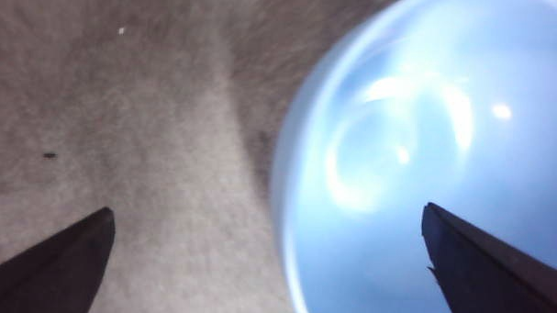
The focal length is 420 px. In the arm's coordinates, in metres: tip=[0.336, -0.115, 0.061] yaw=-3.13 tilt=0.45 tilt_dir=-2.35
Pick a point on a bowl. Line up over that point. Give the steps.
Bowl: at (419, 162)
Spot straight below the gripper: (273, 217)
Error right in the image: about 0.073 m
Error up in the image: about 0.008 m
Image right, in the arm's axes = (cos(yaw), sin(yaw)) = (cos(-3.13), sin(-3.13)) = (-1.000, -0.012)
Image up, in the arm's axes = (-sin(yaw), cos(yaw)) = (0.012, -1.000)
Move = error right * image right + error up * image up = 0.073 * (-1.000, -0.012) + 0.008 * (0.012, -1.000) = (-0.073, -0.009) m
Target = tip + move = (0.336, -0.115) + (-0.073, -0.009) = (0.263, -0.124) m
Distance to move = sqrt((-0.073)^2 + (-0.009)^2) = 0.074 m
Already lined up (within 0.02 m)? 0.074 >= 0.02, so no
